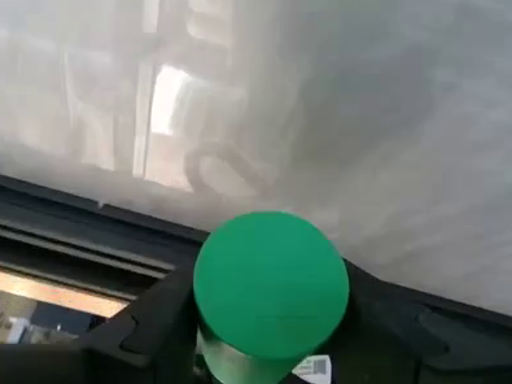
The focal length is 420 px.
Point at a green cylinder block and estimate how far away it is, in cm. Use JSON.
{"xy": [268, 297], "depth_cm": 8.4}
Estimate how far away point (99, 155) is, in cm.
15.0
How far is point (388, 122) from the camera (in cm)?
11.2
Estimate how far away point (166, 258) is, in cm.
17.9
